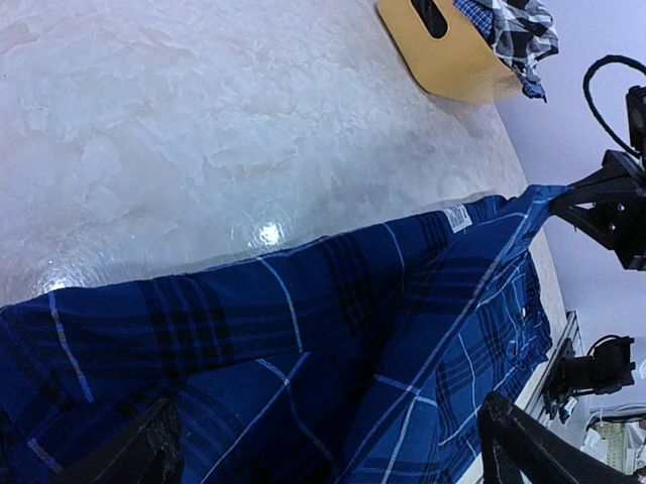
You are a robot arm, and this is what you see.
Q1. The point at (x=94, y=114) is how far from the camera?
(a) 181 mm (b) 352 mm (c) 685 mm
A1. a

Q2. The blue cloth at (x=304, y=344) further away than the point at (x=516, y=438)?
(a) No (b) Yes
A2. b

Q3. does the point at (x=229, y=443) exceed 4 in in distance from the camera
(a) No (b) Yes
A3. b

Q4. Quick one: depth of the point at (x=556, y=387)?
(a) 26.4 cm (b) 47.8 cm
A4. b

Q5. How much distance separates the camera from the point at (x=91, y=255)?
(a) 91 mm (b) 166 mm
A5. b

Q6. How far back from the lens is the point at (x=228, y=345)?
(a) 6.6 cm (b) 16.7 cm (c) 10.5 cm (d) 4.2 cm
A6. b

